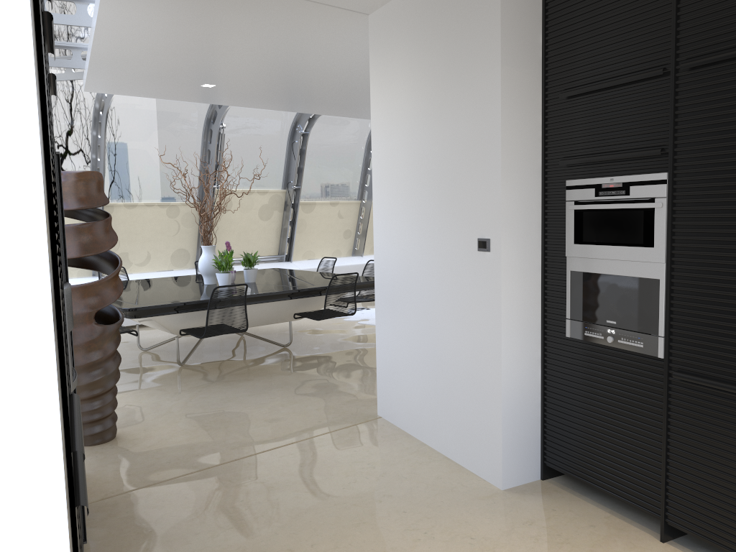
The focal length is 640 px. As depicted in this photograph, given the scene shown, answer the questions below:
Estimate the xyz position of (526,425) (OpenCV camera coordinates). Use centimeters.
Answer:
(87, 82, 350)

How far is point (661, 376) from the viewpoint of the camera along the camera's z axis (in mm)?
2826

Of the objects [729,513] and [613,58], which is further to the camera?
[613,58]

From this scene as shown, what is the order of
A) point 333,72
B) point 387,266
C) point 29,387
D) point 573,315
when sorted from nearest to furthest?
point 29,387
point 573,315
point 387,266
point 333,72

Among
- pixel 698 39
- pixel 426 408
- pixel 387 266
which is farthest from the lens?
pixel 387 266

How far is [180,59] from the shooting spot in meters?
5.63

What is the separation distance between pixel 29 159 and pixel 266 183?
931 cm

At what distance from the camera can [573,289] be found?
3.27 meters

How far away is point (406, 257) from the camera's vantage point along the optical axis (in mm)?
4241

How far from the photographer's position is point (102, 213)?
4406 millimetres

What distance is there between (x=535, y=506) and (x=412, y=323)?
1409 mm

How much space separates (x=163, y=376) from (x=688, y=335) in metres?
4.81

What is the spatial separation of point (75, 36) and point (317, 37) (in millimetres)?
2624

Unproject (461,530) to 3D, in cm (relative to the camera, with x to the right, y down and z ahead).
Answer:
(45, 121, 302)

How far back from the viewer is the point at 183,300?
5771 mm

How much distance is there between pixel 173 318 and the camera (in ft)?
19.7

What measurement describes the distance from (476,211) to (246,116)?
672 cm

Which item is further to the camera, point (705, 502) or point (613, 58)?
point (613, 58)

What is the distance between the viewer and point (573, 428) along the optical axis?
10.9ft

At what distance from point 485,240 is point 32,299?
2.68 metres

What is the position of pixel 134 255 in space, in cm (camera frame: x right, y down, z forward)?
(-335, -29, 913)

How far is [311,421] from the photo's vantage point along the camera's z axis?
4671 mm

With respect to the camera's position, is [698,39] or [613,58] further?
[613,58]
